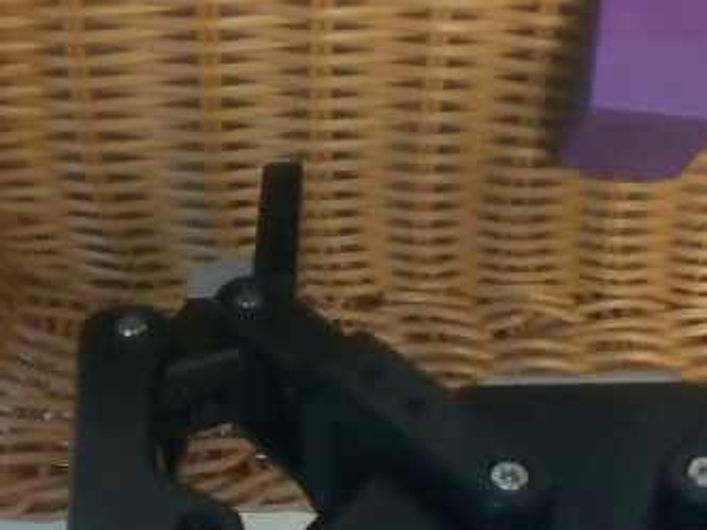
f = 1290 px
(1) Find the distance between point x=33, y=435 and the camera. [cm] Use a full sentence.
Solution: In camera coordinates, point x=33, y=435 has a depth of 31.9 cm.
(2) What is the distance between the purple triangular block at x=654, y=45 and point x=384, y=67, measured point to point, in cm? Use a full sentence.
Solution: The vector from the purple triangular block at x=654, y=45 to point x=384, y=67 has a length of 6.1 cm.
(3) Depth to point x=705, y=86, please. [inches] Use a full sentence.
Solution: Along the camera's viewing axis, point x=705, y=86 is 11.3 in out.
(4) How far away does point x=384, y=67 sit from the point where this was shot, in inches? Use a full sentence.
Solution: In this image, the depth of point x=384, y=67 is roughly 12.0 in.
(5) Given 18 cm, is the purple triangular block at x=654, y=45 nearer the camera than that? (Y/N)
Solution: N
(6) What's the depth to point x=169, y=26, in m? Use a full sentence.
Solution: Along the camera's viewing axis, point x=169, y=26 is 0.298 m out.
